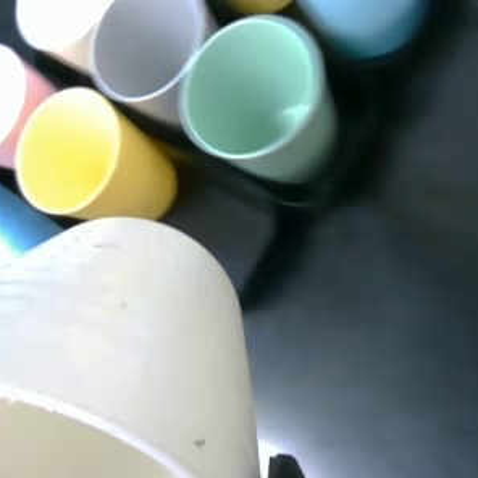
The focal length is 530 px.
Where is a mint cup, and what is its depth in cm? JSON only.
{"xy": [259, 110], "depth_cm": 30.3}
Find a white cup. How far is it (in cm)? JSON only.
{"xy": [150, 33], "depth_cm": 31.0}
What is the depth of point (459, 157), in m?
0.304
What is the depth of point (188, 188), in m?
0.368
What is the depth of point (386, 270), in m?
0.314
